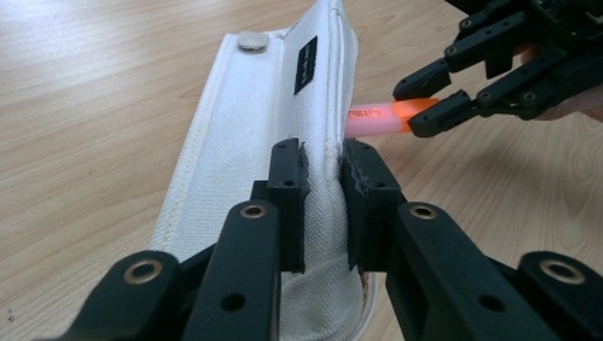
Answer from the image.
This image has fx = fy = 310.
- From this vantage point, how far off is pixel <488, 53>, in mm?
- 210 millimeters
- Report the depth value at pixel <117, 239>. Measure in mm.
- 166 millimeters
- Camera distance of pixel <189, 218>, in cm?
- 17.8 centimeters
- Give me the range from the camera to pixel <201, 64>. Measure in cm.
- 26.3 centimeters
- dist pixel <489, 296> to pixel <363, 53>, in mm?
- 327 millimeters
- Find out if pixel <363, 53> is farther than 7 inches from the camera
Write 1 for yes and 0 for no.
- 1
